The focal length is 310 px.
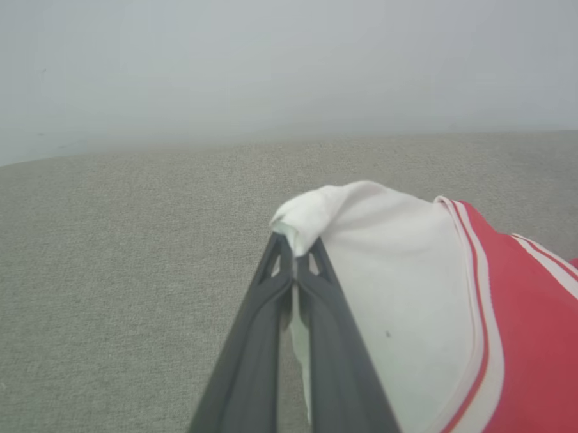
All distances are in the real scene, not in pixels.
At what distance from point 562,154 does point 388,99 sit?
28.2cm

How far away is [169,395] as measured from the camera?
209 mm

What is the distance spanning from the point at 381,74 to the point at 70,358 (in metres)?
0.545

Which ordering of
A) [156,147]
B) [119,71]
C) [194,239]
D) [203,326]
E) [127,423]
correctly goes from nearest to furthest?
1. [127,423]
2. [203,326]
3. [194,239]
4. [119,71]
5. [156,147]

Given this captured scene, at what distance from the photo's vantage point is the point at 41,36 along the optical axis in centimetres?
43.1

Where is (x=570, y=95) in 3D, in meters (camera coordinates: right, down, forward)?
(0.574, -0.248, 0.575)

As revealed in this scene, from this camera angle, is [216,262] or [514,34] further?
[514,34]

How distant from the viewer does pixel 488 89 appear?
551 mm

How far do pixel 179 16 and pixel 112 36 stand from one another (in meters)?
0.100

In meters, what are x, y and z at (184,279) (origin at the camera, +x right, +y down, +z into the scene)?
(-0.087, 0.052, 0.266)

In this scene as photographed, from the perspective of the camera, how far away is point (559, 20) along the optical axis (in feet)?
1.537

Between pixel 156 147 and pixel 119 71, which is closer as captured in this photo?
pixel 119 71

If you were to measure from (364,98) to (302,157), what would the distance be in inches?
9.44

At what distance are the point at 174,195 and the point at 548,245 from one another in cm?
38.1

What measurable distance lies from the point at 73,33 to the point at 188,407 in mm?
499

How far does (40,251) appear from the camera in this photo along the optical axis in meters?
0.290

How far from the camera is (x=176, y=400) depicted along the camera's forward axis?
0.207 meters

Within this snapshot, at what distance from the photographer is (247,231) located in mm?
298

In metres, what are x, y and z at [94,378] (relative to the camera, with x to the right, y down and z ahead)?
(-0.132, 0.110, 0.216)

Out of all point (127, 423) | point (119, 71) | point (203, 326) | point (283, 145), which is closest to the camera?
point (127, 423)

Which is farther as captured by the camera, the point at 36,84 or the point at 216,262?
the point at 36,84

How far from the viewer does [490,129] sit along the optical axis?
0.618 metres

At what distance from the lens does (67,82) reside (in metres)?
0.479
